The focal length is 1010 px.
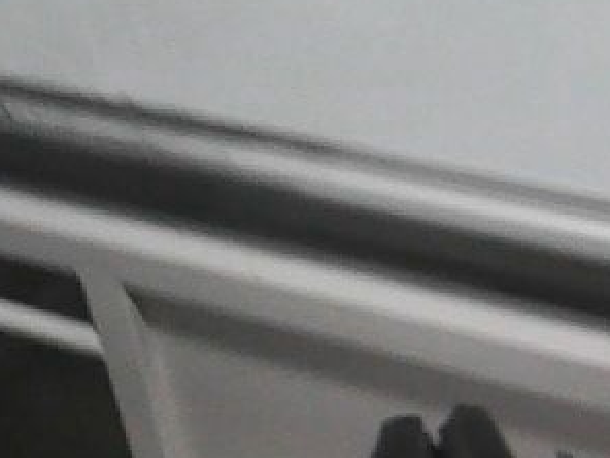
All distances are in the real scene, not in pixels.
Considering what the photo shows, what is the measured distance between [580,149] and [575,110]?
0.012 meters

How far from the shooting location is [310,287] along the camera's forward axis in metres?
0.350

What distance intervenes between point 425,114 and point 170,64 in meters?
0.088

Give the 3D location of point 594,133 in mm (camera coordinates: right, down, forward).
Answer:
(79, -26, 269)

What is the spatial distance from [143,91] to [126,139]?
0.020 metres

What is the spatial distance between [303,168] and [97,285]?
0.118 m

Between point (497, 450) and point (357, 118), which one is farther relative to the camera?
point (357, 118)

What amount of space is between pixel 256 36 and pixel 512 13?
0.082m

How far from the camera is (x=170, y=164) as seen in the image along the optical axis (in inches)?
13.75

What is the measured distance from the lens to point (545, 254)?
0.971 feet

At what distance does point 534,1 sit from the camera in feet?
0.841

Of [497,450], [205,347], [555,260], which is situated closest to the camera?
[497,450]

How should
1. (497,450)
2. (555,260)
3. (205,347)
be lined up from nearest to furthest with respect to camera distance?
(497,450)
(555,260)
(205,347)

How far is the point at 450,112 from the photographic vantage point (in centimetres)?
28.8

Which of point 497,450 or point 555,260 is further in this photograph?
point 555,260

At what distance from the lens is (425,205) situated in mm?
305

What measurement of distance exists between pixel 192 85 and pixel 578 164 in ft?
0.415

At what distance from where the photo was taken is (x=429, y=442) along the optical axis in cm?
10.3

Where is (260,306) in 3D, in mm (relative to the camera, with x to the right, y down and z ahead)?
(-15, 27, 365)

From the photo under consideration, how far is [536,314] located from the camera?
0.318 meters

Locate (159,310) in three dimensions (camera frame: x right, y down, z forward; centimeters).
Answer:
(-5.5, 3.1, 40.0)

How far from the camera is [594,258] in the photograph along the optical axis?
0.288 metres
